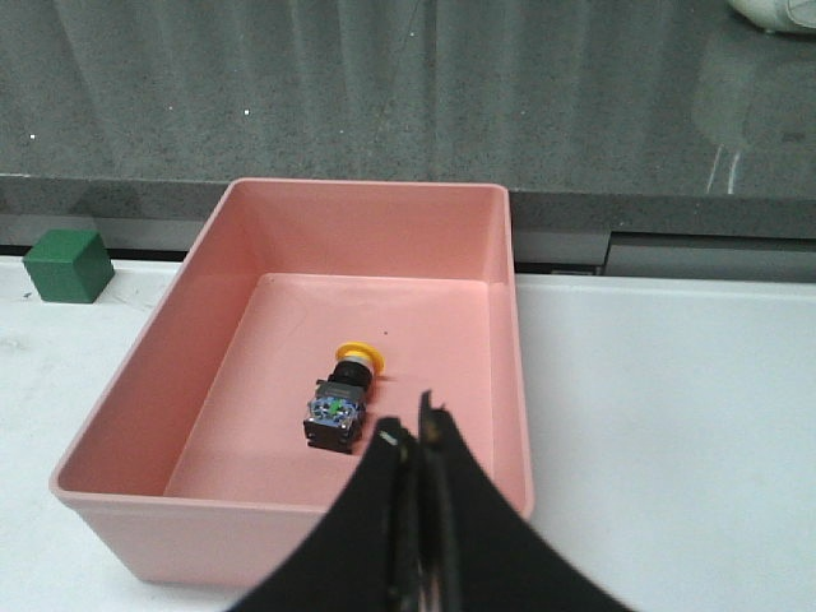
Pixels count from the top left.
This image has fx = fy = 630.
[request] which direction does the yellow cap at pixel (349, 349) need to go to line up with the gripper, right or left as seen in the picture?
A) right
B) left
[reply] A
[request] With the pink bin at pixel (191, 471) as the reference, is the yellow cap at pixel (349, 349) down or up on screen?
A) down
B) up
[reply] B
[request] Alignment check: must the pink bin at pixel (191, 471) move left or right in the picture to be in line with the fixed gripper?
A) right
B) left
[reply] A
